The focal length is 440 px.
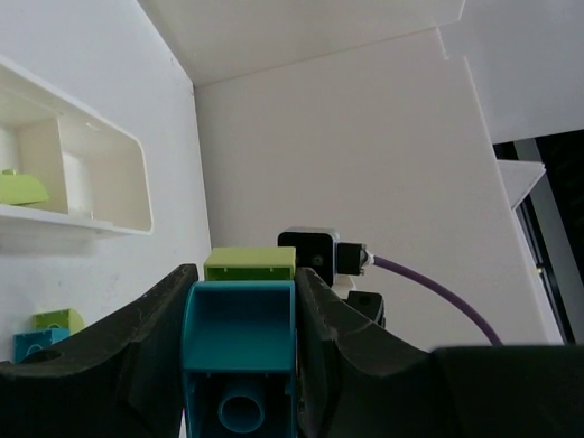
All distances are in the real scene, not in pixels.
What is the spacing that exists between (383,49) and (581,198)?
3052mm

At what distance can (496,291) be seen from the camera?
757mm

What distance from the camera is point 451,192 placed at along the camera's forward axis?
807 millimetres

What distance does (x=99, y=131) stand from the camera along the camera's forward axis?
373 mm

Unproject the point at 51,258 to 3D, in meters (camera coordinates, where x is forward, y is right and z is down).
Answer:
(0.348, -0.198, 0.032)

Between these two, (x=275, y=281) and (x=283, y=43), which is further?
(x=283, y=43)

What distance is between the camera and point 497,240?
2.550 ft

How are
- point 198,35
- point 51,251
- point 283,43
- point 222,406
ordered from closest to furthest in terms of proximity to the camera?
point 222,406, point 51,251, point 198,35, point 283,43

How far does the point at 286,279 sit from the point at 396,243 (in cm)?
68.7

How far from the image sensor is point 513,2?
2.870ft

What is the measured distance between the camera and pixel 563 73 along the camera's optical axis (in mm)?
1100

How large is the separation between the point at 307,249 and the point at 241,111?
655 millimetres

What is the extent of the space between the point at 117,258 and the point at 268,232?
0.41 m

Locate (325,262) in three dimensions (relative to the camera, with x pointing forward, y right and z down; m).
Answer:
(0.311, 0.023, 0.031)

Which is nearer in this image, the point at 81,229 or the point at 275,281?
the point at 275,281

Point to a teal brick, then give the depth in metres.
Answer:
(240, 338), 0.119 metres

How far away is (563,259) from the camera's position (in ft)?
10.82

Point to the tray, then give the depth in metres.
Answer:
(121,182), 0.423 metres

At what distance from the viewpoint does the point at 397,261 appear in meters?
0.79

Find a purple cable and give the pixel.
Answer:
[434,279]
